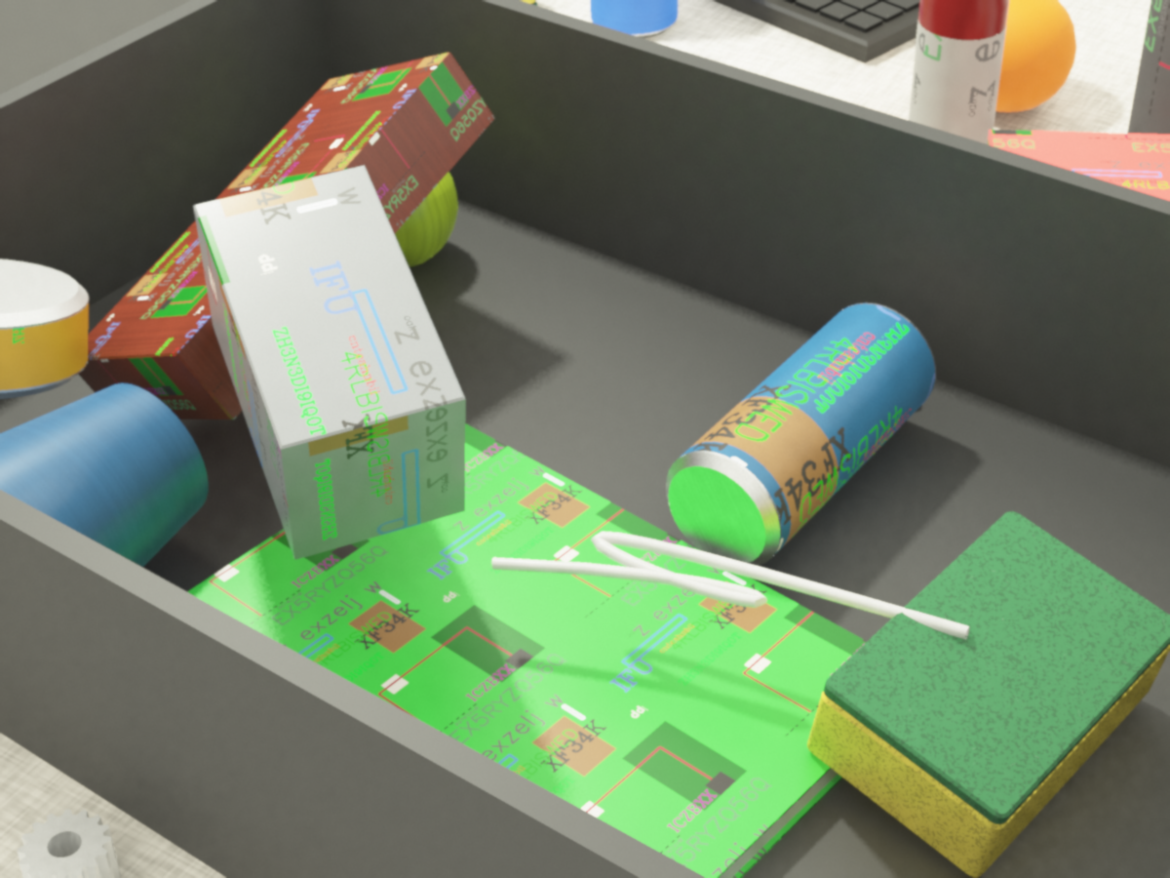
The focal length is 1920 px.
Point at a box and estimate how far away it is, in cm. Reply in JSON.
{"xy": [333, 360], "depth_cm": 66.2}
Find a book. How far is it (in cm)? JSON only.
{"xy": [568, 659], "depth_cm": 70.9}
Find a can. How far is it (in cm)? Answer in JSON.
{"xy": [800, 434], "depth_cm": 75.0}
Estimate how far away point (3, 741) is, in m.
0.70
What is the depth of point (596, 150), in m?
0.92
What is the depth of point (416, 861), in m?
0.56
